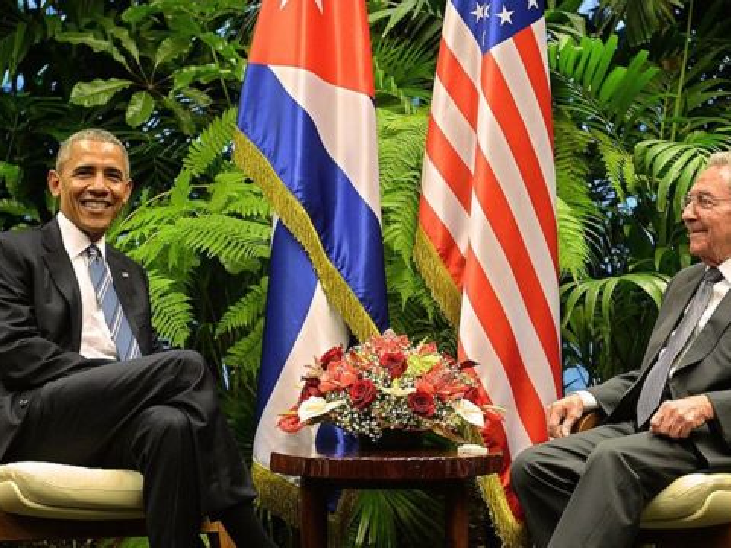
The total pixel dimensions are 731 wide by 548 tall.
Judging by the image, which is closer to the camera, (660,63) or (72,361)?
(72,361)

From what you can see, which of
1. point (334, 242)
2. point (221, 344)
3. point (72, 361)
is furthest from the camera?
point (221, 344)

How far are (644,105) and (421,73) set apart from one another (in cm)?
90

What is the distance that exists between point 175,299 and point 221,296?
0.63m

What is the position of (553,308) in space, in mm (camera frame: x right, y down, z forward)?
(620, 113, 4581)

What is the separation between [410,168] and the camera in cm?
511

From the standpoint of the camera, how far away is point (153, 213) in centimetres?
513

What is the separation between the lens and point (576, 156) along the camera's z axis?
536 centimetres

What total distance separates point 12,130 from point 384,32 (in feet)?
5.46

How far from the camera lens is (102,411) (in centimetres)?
371

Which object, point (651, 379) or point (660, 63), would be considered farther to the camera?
point (660, 63)

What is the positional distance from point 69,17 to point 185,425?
118 inches

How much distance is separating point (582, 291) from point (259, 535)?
1.73m

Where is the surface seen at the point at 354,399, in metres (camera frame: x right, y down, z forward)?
(-0.03, 0.33, 3.64)

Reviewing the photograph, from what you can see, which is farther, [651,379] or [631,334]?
[631,334]

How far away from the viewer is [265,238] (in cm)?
503

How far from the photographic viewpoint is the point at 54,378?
384 cm

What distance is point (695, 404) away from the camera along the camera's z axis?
3609mm

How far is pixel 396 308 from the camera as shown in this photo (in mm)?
5079

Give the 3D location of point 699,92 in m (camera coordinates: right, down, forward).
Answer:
(1.38, -0.75, 5.72)

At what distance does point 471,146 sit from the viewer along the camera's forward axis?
15.7 ft

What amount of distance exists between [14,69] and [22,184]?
51 cm

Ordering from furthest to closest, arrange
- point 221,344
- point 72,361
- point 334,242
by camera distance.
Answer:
1. point 221,344
2. point 334,242
3. point 72,361
